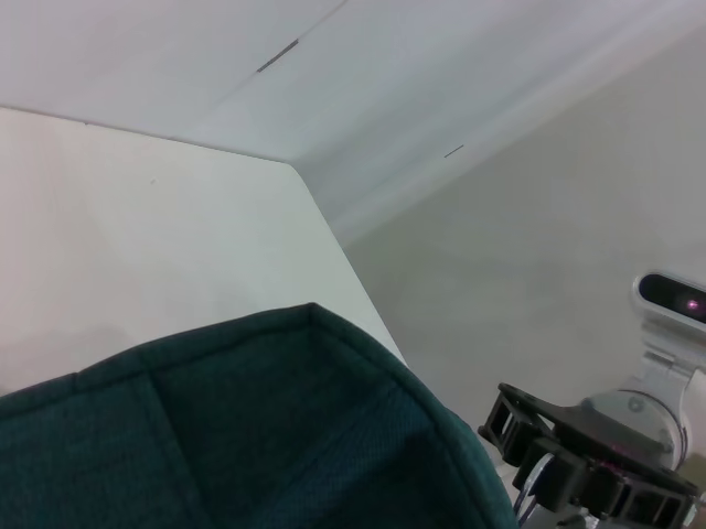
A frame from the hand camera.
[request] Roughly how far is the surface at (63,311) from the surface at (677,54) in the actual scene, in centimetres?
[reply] ~145 centimetres
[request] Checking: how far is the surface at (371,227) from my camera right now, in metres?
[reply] Somewhere near 1.62 metres.
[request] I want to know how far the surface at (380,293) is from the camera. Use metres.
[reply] Somewhere near 1.69 metres.
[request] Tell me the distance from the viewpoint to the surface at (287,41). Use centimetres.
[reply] About 54 centimetres from the camera.
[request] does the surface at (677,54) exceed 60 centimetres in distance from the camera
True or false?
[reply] true
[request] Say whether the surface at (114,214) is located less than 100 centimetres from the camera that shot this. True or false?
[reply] true
